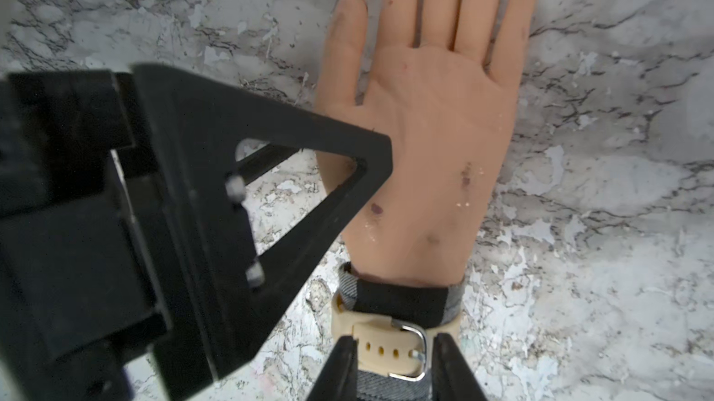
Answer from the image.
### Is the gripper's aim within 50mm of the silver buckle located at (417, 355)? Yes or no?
Yes

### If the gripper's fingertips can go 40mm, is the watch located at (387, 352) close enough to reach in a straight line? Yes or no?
Yes

